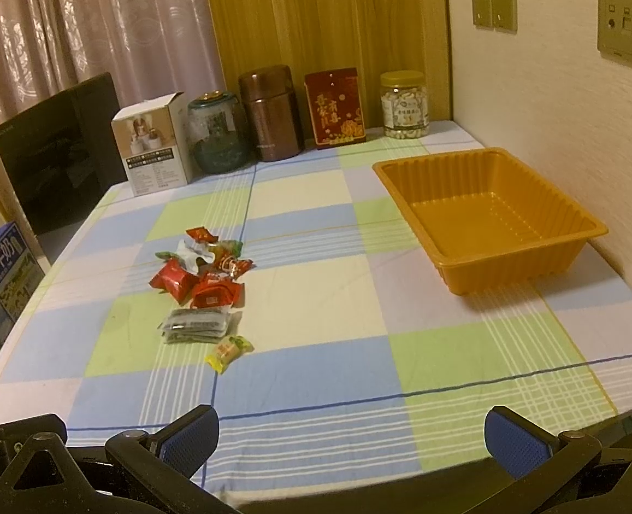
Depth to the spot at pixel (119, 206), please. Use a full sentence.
The spot at pixel (119, 206) sits 82.6 centimetres from the camera.
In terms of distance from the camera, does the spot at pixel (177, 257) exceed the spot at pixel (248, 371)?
Yep
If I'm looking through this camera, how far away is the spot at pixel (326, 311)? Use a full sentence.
The spot at pixel (326, 311) has a depth from the camera of 43.5 centimetres.
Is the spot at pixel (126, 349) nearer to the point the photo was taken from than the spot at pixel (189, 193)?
Yep
